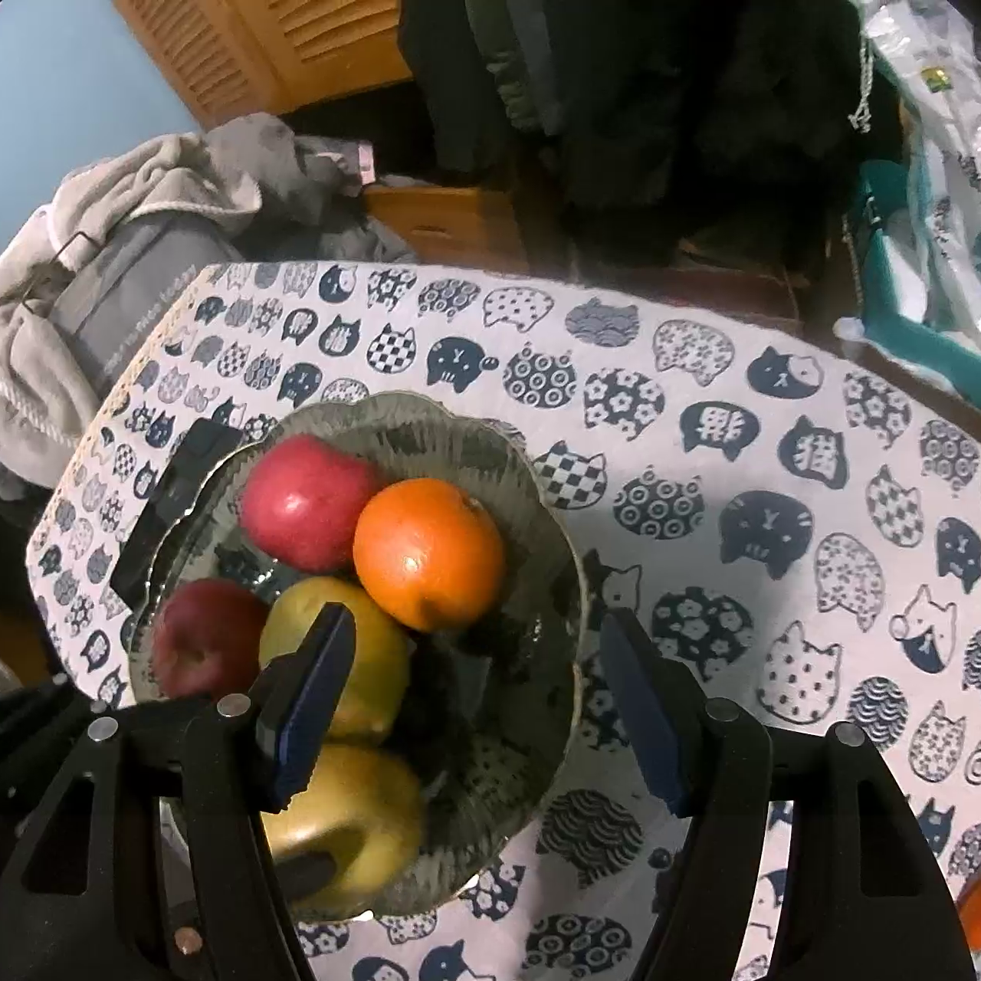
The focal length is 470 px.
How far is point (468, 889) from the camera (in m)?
0.144
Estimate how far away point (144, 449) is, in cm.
35.2
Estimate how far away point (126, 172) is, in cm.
33.9
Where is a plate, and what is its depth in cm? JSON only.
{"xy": [554, 537], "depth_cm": 17.0}
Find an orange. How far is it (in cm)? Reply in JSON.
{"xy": [428, 552], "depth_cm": 17.4}
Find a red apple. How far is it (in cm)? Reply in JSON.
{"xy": [305, 503], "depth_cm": 20.0}
